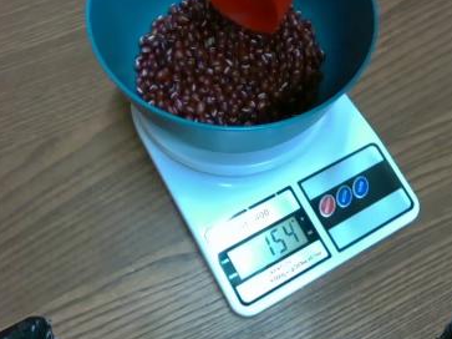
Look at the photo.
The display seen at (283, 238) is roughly 2 centimetres across.
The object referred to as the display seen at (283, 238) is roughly 5 centimetres long.
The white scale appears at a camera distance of 28 centimetres.
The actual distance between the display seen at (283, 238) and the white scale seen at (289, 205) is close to 2 centimetres.
